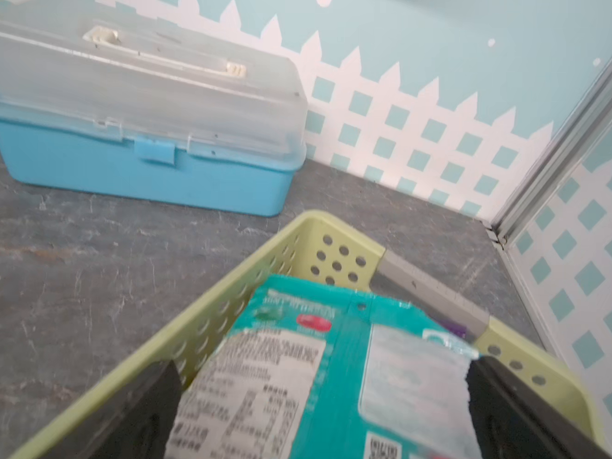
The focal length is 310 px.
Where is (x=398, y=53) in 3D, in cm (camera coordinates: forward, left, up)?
(41.7, -13.3, 23.3)

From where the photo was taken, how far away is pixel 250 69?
1.008 feet

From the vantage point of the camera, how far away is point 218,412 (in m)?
0.117

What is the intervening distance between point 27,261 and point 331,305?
0.234 meters

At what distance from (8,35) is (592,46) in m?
0.618

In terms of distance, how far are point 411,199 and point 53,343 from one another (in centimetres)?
43.7

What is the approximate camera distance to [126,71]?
9.73 inches

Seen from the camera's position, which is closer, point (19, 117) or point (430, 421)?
point (430, 421)

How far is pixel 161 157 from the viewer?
280 mm

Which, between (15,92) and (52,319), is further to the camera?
(15,92)

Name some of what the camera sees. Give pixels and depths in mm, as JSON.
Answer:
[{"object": "teal bag", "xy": [342, 347], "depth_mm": 149}]

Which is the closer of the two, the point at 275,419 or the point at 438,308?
the point at 275,419

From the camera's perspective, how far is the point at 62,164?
283 millimetres

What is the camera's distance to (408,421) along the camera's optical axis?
0.123 meters

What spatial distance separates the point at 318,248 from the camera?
0.247 metres

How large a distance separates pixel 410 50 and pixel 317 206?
24.4 cm

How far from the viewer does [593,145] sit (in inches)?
16.03

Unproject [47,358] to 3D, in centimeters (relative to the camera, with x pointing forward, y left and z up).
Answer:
(20.5, 15.7, -7.3)
